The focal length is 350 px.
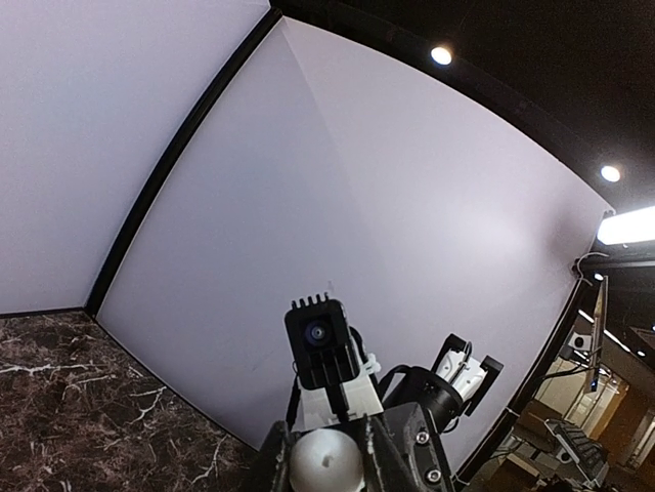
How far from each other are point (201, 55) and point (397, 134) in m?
0.499

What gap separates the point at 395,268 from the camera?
2.405ft

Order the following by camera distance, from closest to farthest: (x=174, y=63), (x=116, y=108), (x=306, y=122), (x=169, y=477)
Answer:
(x=169, y=477) < (x=116, y=108) < (x=174, y=63) < (x=306, y=122)

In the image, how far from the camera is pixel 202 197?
2.652 feet

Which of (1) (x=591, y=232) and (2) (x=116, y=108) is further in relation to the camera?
(1) (x=591, y=232)

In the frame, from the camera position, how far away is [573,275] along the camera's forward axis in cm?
67.2

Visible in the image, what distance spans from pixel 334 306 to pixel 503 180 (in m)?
0.680

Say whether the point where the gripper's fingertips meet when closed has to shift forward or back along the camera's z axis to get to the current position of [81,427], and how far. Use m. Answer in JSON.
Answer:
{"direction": "forward", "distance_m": 0.330}

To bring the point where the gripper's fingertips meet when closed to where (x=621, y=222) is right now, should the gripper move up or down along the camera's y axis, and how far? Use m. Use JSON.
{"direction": "up", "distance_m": 0.100}

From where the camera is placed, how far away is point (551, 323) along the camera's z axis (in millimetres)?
671

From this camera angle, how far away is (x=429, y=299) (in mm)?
718

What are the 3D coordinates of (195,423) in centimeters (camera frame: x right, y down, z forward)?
(-25.5, 36.6, 63.9)

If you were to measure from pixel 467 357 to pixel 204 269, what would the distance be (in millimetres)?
599

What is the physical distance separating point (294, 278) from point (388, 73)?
538 millimetres

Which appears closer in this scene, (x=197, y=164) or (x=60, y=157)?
(x=60, y=157)

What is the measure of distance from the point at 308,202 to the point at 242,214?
0.512 feet

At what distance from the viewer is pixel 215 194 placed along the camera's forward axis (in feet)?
2.636

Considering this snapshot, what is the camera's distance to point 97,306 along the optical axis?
2.649ft

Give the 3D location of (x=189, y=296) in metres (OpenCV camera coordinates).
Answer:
(-0.305, 0.116, 0.789)

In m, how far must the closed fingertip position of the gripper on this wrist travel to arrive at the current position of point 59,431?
0.540

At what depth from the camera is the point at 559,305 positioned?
672 millimetres

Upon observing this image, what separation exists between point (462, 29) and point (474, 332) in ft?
5.747

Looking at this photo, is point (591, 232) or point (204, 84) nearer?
point (591, 232)

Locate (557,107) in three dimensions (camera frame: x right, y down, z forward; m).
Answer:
(1.497, -0.880, 1.733)

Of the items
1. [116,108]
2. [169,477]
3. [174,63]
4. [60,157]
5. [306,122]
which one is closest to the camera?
[169,477]

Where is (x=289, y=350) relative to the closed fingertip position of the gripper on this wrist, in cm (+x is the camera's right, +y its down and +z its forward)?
(-6.7, 17.0, 65.5)

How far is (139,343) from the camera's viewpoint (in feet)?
2.614
